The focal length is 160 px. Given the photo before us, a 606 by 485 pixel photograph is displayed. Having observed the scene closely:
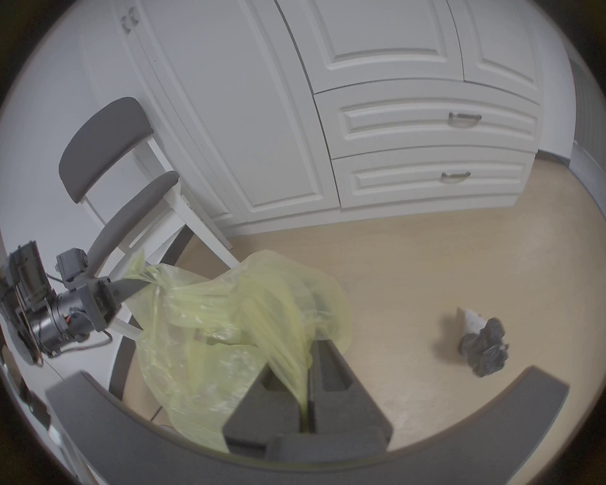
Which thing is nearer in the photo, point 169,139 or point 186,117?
point 186,117

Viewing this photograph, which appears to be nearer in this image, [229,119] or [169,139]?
[229,119]

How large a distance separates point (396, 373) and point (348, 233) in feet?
1.497

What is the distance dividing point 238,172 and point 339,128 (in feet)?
1.153

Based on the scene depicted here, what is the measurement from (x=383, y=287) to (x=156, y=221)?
554mm

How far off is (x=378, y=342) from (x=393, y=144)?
1.670 feet

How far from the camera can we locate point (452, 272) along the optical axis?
0.367 metres

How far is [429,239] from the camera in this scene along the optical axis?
0.461m

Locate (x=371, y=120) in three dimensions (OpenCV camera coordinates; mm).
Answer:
(174, -308, 334)

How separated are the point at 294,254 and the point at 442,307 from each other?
49.9cm

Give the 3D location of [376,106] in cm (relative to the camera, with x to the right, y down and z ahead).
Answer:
(17.9, -33.1, 30.6)

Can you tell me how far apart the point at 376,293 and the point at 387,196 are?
1.026ft

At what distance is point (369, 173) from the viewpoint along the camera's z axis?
1.483 feet

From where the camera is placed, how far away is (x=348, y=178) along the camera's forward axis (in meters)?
0.478

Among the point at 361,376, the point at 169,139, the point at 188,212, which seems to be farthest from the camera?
the point at 169,139

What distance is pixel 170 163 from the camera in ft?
1.612

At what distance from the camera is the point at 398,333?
33.2 cm

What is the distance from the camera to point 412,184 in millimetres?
446

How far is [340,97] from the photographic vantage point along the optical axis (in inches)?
12.03

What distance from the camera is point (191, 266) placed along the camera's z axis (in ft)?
2.564

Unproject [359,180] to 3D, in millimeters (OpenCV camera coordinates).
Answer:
(176, -194, 476)

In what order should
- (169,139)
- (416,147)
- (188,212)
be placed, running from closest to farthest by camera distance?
(188,212)
(416,147)
(169,139)

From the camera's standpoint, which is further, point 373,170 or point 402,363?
point 373,170
